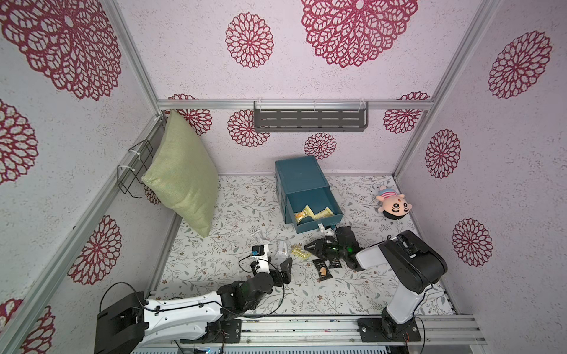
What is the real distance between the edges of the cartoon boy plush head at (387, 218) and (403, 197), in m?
0.119
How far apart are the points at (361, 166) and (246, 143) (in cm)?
66.2
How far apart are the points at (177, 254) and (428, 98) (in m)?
1.284
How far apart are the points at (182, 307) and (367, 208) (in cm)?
90.8
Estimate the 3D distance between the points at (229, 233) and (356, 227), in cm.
59.2
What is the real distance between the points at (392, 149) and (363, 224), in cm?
44.8
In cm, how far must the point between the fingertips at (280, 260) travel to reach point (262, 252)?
12.5
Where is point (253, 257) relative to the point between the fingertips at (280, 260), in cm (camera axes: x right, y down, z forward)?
-8.5, -3.7, -10.2
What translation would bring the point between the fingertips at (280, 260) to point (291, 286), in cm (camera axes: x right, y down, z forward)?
4.0, 12.1, 5.9
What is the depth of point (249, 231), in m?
1.011
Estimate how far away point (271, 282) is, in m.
0.605
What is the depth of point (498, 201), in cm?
69.7
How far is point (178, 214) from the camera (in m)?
0.902
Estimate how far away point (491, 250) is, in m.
0.720
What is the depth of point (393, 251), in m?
0.528
